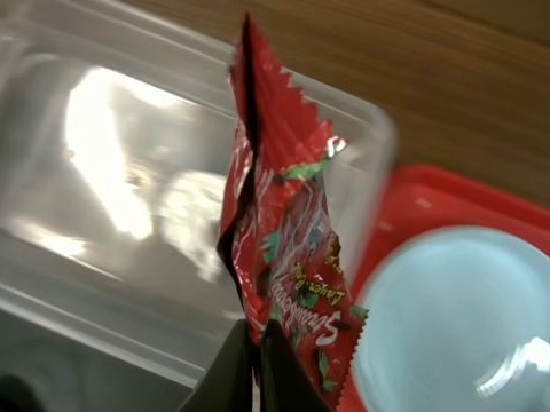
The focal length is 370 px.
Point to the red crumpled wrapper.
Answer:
(282,229)

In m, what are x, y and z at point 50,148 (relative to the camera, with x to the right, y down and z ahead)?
(-0.189, -0.049, 0.304)

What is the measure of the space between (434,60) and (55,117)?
0.332 meters

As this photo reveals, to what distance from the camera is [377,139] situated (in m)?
0.322

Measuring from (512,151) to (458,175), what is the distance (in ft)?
0.174

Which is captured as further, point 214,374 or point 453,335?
point 453,335

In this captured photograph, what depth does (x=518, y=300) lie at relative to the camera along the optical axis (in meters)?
0.309

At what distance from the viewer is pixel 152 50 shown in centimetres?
31.6

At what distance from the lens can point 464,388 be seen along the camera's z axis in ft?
0.994

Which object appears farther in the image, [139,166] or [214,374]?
[139,166]

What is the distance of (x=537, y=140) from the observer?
32.9 cm

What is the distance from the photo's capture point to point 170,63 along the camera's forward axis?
31.6 centimetres

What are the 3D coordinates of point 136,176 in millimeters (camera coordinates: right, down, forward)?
(-116, -24, 307)

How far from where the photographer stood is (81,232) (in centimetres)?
30.1

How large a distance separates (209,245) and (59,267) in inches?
4.94

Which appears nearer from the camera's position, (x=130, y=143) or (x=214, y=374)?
(x=214, y=374)

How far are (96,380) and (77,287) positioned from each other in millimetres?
77

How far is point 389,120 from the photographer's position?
1.065 feet
